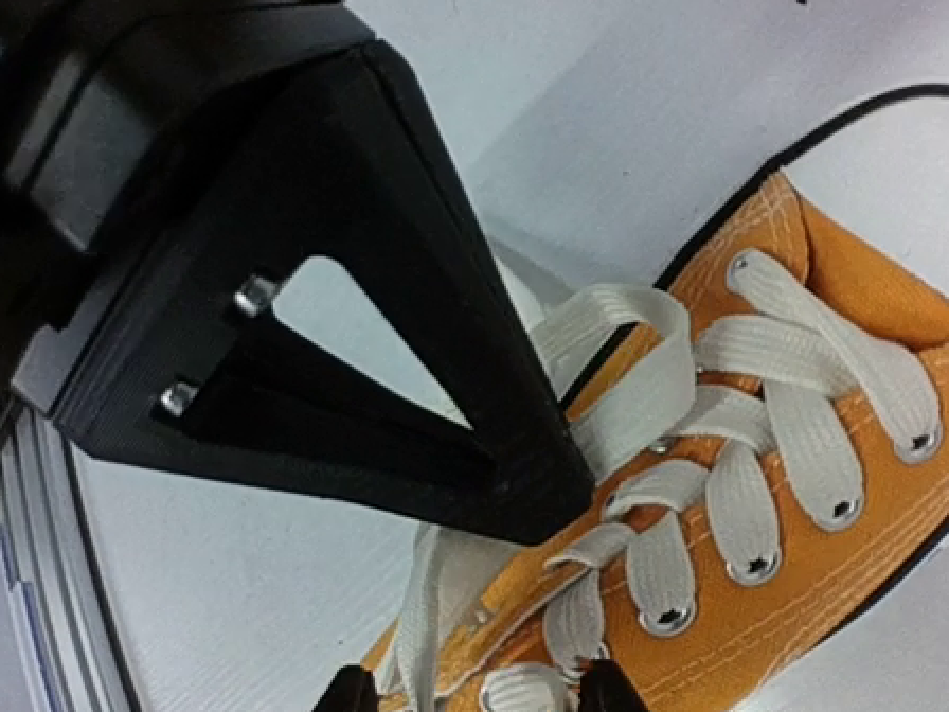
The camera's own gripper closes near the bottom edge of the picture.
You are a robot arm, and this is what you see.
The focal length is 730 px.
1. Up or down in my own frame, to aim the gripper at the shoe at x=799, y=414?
up
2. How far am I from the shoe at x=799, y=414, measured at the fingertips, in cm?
6.4
